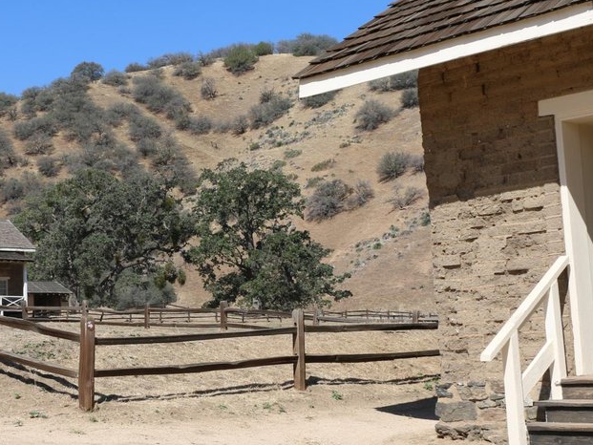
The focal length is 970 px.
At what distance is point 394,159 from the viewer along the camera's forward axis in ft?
202

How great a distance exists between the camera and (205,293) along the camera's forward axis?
5277cm

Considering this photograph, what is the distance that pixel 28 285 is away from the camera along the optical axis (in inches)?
1637

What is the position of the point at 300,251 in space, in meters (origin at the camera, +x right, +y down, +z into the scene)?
(0.14, 1.16, 39.47)

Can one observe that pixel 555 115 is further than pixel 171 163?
No

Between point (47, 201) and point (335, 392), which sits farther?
point (47, 201)

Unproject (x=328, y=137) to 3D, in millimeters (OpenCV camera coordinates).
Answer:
(2331, -6191, 70342)

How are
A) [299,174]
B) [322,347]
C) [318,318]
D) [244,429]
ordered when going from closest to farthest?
[244,429] → [322,347] → [318,318] → [299,174]

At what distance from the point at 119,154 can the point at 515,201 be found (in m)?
62.2

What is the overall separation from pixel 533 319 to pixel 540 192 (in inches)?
49.8

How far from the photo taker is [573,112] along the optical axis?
9.70m

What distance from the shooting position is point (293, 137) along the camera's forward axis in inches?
2875

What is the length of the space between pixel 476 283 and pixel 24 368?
7.16m

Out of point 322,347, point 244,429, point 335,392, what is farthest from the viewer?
point 322,347

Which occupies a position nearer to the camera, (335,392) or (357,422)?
(357,422)

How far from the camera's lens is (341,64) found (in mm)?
10826

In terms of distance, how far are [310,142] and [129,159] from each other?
1326 cm

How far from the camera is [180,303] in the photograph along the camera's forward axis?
5152cm

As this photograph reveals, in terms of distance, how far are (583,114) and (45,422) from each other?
23.4 ft

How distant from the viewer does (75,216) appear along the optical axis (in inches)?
1786

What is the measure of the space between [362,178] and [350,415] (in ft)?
163

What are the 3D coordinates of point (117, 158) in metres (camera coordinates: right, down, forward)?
(-12.95, -4.66, 69.67)

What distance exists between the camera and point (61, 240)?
4494 centimetres
